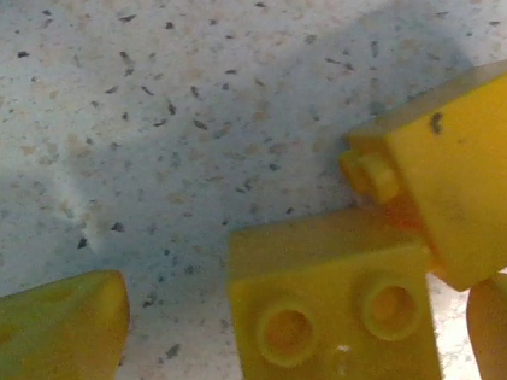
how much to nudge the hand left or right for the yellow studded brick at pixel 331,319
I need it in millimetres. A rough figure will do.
Right: 6 millimeters
